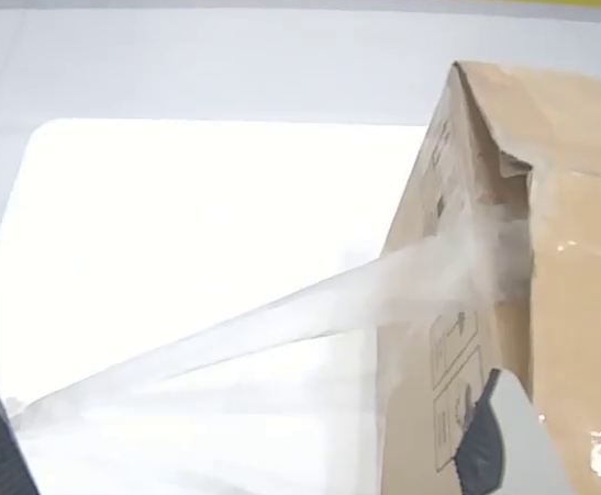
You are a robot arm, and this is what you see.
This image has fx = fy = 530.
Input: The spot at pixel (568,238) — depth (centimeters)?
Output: The spot at pixel (568,238) sits about 22.1 cm away.
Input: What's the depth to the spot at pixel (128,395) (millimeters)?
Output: Estimated at 318 mm.
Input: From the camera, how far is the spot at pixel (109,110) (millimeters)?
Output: About 1565 mm.
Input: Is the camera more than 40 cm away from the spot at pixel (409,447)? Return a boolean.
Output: false
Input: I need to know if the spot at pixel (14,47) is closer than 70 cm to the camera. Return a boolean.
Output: false
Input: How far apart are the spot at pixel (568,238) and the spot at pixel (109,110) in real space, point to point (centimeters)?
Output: Around 155.1 cm, point to point.
